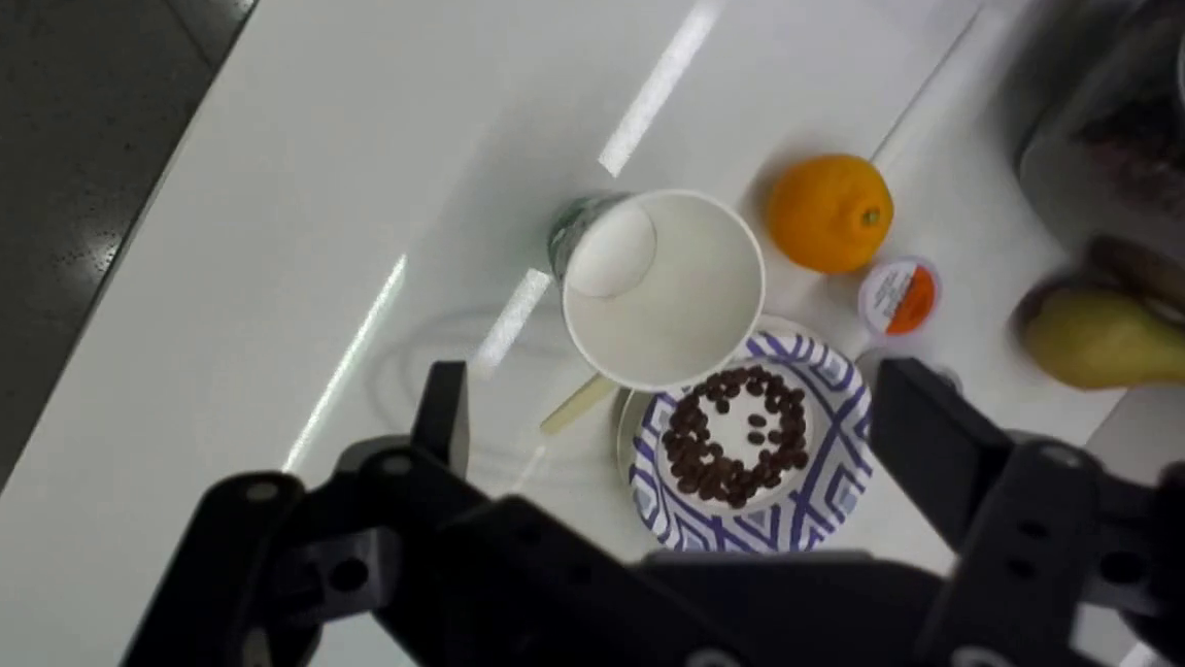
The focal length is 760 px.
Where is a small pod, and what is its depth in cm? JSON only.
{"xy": [900, 297], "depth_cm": 40.7}
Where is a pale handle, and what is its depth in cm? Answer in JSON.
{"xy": [580, 403], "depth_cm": 44.7}
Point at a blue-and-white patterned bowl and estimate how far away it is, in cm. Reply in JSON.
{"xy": [830, 420], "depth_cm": 46.1}
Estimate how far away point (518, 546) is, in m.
0.089
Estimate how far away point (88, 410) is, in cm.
40.7
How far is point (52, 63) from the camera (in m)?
1.192
